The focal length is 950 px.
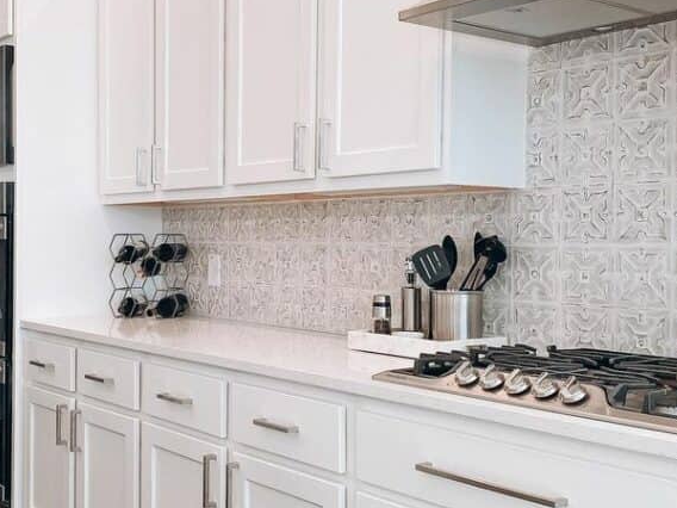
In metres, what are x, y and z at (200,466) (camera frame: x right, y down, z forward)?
(-0.36, 0.56, 2.50)

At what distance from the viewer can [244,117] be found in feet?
9.42

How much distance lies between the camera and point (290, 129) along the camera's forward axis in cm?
270

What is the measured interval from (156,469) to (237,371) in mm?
507

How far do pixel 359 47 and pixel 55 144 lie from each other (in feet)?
5.09

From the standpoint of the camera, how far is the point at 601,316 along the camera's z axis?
2.30 meters

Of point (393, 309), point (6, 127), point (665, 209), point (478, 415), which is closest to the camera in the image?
point (478, 415)

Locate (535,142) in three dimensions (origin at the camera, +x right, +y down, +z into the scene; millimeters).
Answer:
(493, -281, 2445)

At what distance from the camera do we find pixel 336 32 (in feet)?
8.28

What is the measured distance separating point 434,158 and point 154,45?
56.0 inches

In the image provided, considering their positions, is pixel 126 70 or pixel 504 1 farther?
pixel 126 70

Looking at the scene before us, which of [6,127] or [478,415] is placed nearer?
[478,415]

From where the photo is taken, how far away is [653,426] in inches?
61.1

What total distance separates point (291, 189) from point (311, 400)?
0.77 m

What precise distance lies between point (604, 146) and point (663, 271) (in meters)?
0.32

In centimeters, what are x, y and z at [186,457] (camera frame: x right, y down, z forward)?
(-41, 55, 255)

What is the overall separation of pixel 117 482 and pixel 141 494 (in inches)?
6.0

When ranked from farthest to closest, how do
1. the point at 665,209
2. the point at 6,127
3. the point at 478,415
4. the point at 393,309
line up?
the point at 6,127 → the point at 393,309 → the point at 665,209 → the point at 478,415

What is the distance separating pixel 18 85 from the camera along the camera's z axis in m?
3.42

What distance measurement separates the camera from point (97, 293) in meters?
3.66

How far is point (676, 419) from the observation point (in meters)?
1.54

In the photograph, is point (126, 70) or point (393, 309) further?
point (126, 70)

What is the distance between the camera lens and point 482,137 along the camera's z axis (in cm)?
235
